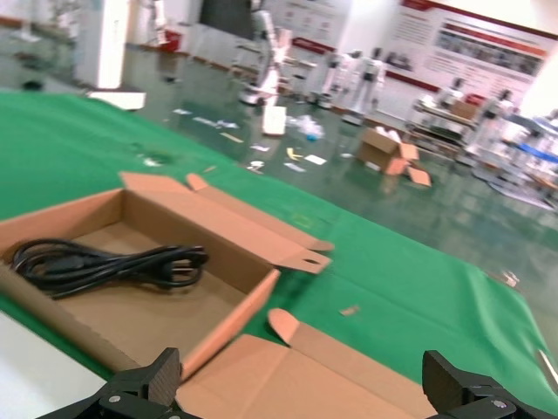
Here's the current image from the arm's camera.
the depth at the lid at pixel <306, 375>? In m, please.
0.34 m
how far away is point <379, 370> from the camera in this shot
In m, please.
0.38 m
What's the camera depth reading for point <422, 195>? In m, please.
3.97 m
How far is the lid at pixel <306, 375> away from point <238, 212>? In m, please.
0.34 m
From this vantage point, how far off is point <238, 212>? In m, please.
0.61 m
